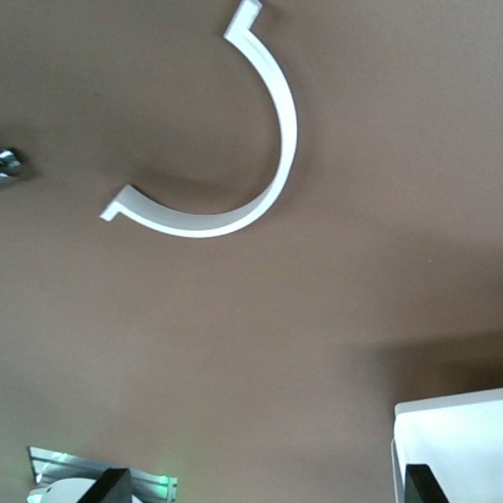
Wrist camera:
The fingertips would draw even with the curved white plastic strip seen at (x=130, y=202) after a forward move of 21 centimeters.
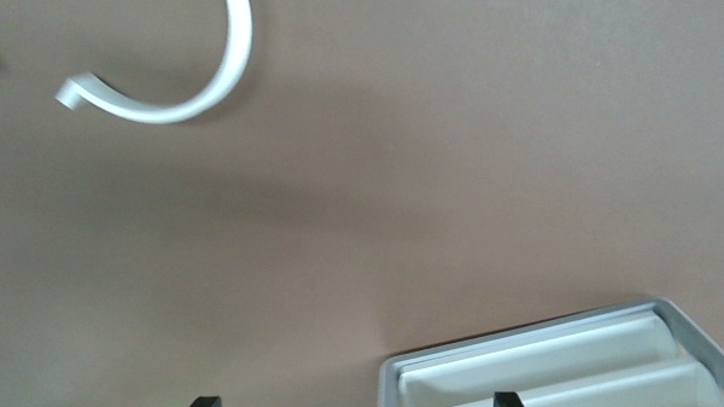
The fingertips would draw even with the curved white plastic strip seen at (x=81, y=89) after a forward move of 21 centimeters.
